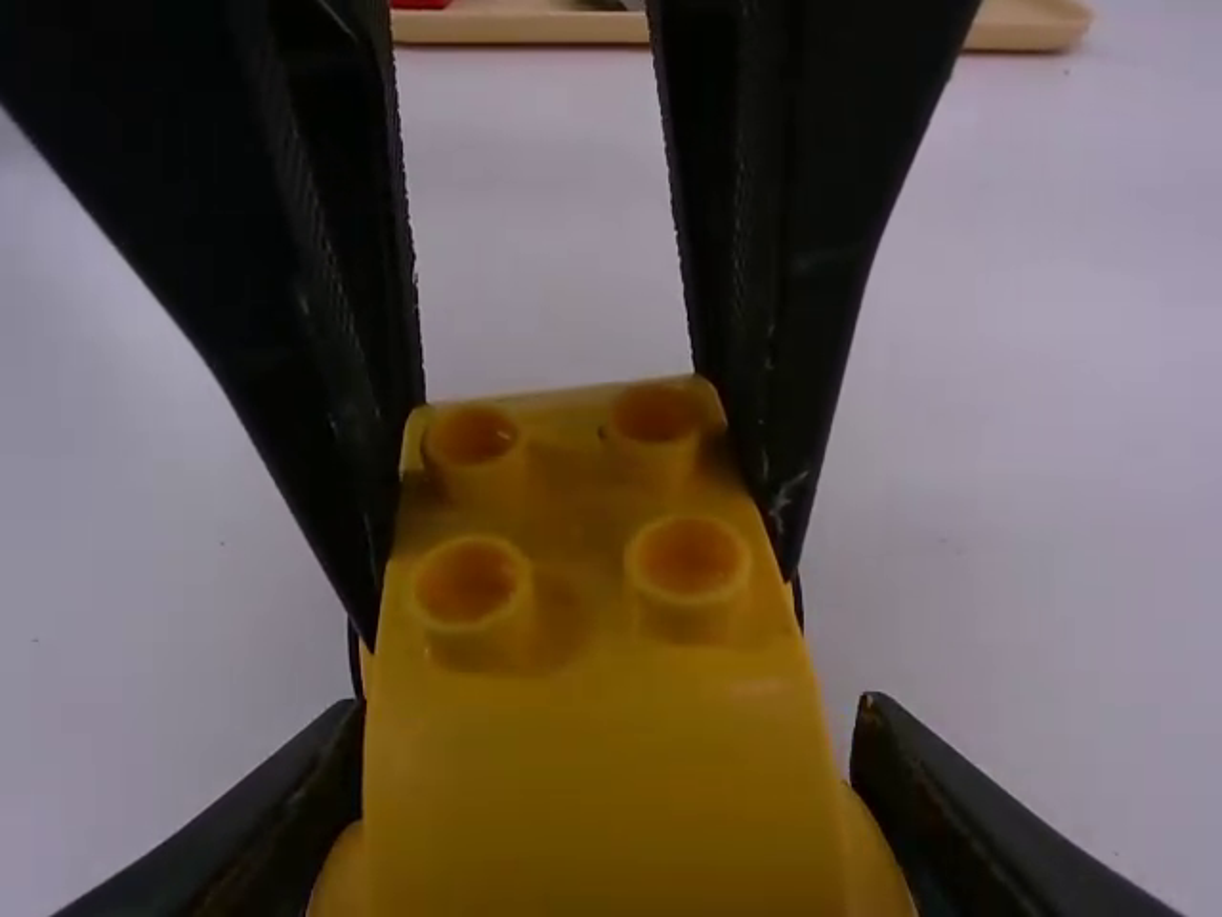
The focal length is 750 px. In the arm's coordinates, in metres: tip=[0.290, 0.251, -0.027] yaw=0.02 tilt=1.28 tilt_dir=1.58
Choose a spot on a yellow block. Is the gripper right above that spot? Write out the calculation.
Yellow block: at (596, 734)
Spot straight below the gripper: (618, 741)
Gap right in the image ≈ -0.002 m
Gap up in the image ≈ -0.020 m
Image right, in the arm's axes = (cos(yaw), sin(yaw)) = (cos(0.02), sin(0.02)) = (1.000, 0.020)
Image up, in the arm's axes = (-sin(yaw), cos(yaw)) = (-0.020, 1.000)
Move = gap right × image right + gap up × image up = -0.002 × (1.000, 0.020) + (-0.020) × (-0.020, 1.000) = (-0.002, -0.020) m
Target = tip + move = (0.290, 0.251) + (-0.002, -0.020) = (0.288, 0.231) m
Length of the move = √((-0.002)² + (-0.020)²) = 0.02010 m
Lined up (within 0.02 m)? 0.02010 ≥ 0.02, so no
